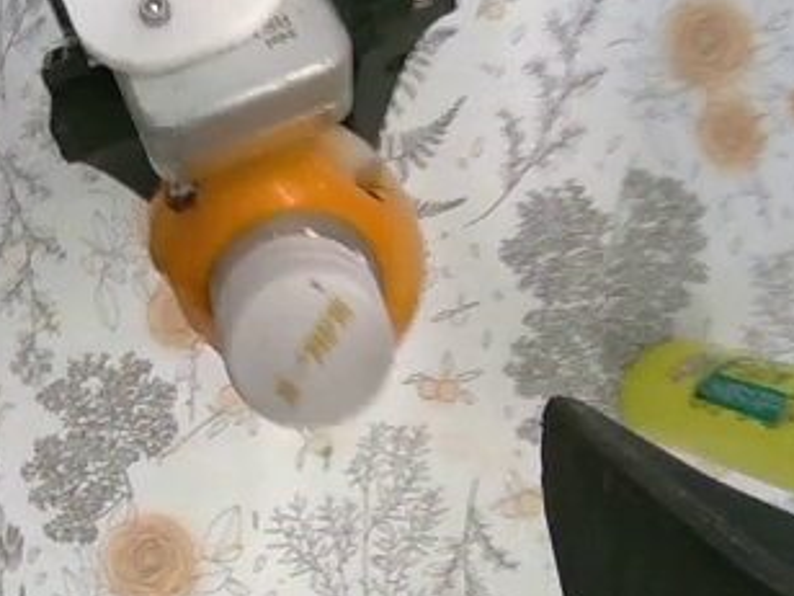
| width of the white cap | 2.9 centimetres. |
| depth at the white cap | 17.1 centimetres. |
